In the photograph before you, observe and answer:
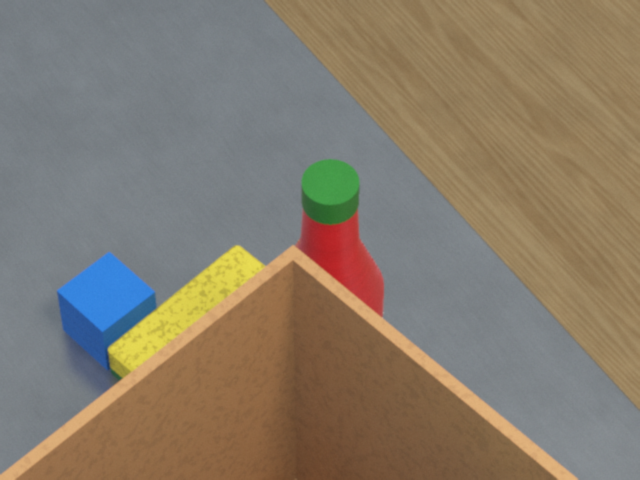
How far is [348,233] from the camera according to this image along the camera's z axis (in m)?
1.20

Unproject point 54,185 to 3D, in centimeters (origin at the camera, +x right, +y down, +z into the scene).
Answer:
(-17.1, -3.5, 147.0)

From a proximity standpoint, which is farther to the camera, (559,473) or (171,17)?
(171,17)

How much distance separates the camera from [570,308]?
254.9 cm

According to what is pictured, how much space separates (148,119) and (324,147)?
0.388 feet

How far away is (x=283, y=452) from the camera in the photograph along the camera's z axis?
1.30 metres

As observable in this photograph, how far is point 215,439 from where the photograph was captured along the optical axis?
122.4cm

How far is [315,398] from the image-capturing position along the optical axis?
4.088 ft

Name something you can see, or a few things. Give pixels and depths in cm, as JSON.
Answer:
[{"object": "block", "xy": [103, 305], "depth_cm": 136.3}]

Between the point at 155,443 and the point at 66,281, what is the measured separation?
274 mm

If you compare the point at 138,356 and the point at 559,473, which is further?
the point at 138,356

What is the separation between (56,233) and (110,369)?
110 mm

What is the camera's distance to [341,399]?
122.1 cm

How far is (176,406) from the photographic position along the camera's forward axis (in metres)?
1.17

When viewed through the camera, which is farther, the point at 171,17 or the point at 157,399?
the point at 171,17

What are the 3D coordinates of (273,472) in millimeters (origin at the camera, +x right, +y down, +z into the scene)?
(-27, 133, 1308)

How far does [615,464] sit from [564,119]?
139.8cm

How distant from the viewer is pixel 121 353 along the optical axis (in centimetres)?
136.0
